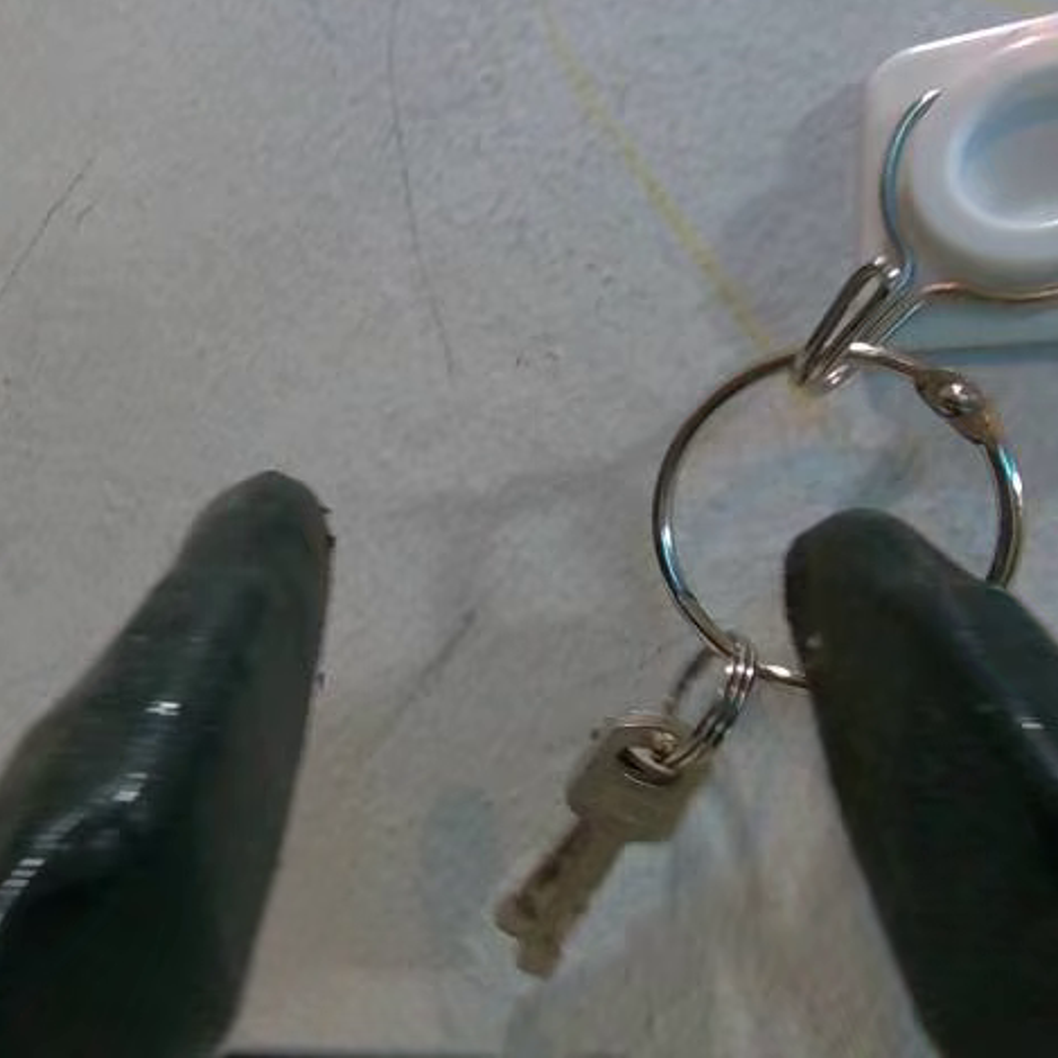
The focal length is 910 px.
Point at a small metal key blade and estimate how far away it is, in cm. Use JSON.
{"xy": [628, 799], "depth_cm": 12.4}
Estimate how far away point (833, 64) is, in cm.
13.3
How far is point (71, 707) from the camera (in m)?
0.065
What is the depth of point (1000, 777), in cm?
6.3
